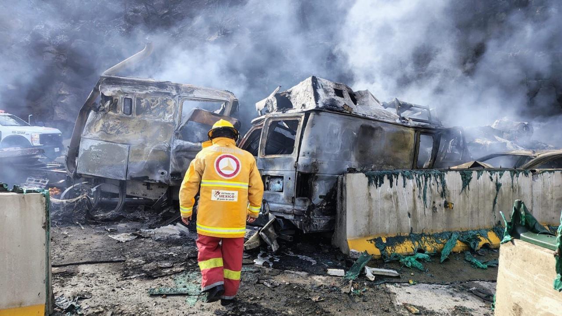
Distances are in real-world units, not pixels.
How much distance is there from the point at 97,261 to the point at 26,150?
210 inches

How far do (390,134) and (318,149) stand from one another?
50.2 inches

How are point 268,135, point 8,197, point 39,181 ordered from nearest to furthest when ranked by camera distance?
point 8,197 → point 268,135 → point 39,181

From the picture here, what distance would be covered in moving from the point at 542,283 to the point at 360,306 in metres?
1.63

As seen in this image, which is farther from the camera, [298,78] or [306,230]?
[298,78]

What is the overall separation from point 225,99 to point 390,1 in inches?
634

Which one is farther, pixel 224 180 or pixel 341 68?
pixel 341 68

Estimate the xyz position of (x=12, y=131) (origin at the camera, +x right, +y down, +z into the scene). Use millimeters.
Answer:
(-8689, -844, 10172)

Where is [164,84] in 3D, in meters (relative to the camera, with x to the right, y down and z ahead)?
(-2.21, -1.39, 5.98)

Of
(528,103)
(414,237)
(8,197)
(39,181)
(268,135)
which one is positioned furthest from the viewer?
(528,103)

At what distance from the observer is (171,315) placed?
246cm

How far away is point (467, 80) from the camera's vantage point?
16.9 m

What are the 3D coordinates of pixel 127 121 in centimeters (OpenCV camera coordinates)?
(-284, -68, 584)

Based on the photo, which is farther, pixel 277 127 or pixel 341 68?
pixel 341 68

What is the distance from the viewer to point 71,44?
18906 mm

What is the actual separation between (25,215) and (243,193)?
1.51m

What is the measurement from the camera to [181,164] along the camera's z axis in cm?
582

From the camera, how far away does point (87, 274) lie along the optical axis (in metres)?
3.21

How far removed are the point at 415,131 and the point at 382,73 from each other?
14223 millimetres

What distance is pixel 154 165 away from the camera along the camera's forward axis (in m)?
5.77

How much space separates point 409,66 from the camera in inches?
702

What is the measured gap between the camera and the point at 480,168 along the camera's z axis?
4270 millimetres

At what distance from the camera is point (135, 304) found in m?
2.61
